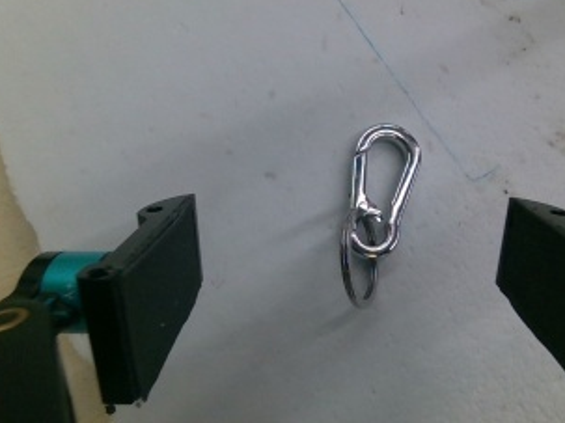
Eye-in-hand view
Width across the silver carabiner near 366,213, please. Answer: around 18 mm
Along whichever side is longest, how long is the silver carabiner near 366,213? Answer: around 65 mm
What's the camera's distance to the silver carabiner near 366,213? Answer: around 141 mm
